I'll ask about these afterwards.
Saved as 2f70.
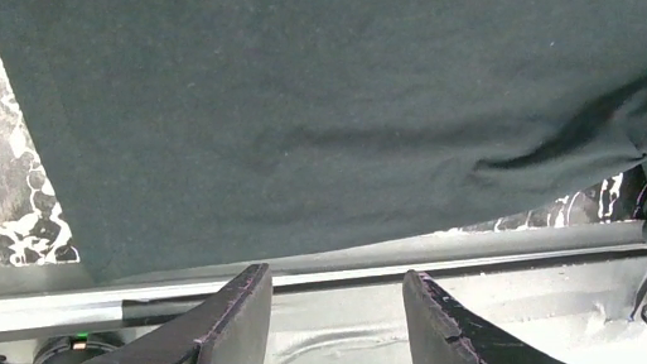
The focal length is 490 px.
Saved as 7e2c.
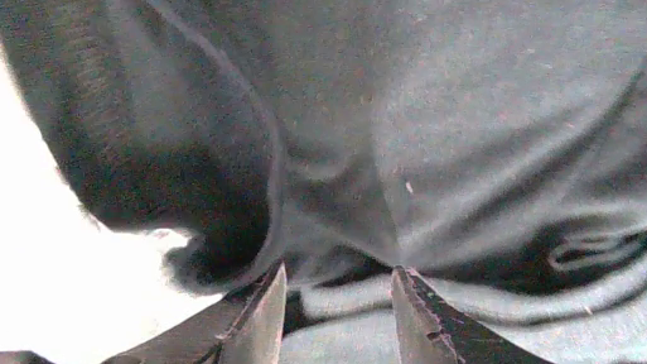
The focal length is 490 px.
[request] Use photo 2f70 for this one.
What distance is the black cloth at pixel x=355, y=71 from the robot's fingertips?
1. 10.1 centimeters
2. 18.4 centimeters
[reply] 2
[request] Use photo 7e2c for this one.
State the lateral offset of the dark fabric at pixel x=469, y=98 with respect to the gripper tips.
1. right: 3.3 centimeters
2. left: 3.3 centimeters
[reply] 1
